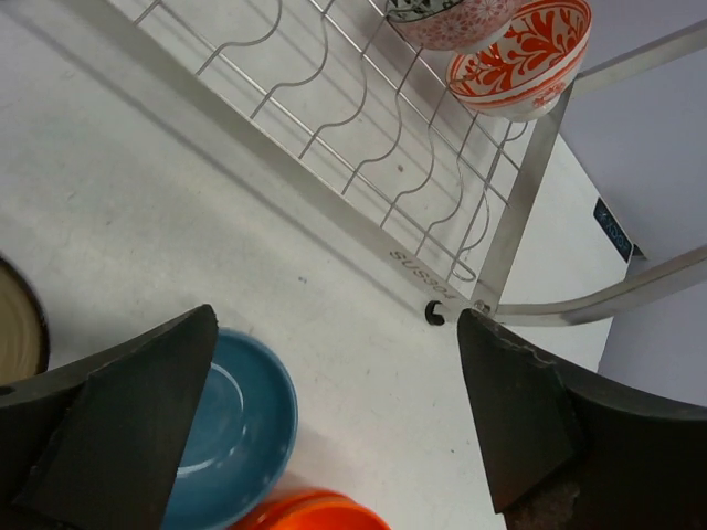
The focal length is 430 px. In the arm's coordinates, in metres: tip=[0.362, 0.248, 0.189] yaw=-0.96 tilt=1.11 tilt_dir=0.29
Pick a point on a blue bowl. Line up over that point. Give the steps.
Blue bowl: pixel (244, 427)
Spot straight below the gripper: (210, 322)
Offset right in the picture ~ 0.025 m
Offset up in the picture ~ -0.071 m
Picture right, in the arm's axes = (cos(yaw), sin(yaw)) = (cos(-0.96), sin(-0.96)) = (0.574, -0.819)
Picture up, in the arm's axes = (-sin(yaw), cos(yaw)) = (0.819, 0.574)
Move = offset right * picture right + offset up * picture up = 0.025 * (0.574, -0.819) + (-0.071) * (0.819, 0.574) = (-0.044, -0.061) m
Target = tip + move = (0.362, 0.248) + (-0.044, -0.061) = (0.318, 0.187) m
Distance to move = sqrt((-0.044)**2 + (-0.061)**2) = 0.075 m
Lined up already (within 0.02 m)? 0.075 >= 0.02, so no
